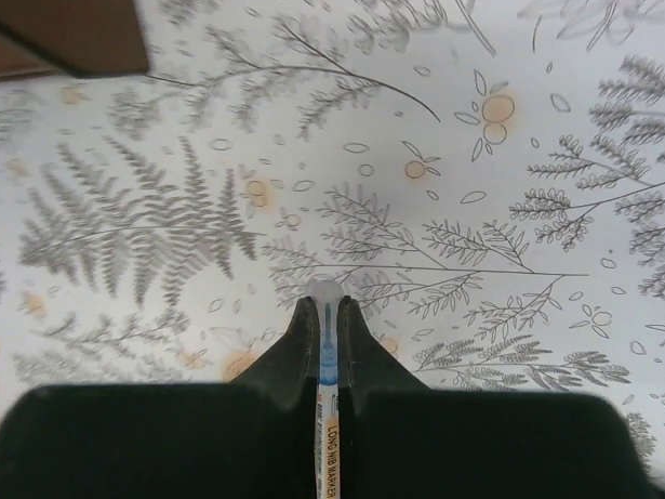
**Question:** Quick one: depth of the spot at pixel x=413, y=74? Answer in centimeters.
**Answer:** Its depth is about 17.9cm.

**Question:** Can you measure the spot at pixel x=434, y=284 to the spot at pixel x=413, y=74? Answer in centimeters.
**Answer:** About 9.9cm apart.

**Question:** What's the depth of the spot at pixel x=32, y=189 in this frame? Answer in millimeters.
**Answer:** 240mm from the camera.

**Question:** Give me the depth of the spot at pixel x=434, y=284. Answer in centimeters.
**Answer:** Depth: 21.3cm.

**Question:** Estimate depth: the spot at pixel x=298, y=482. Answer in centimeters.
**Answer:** Looks like 6.2cm.

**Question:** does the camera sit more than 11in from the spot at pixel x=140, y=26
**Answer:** no

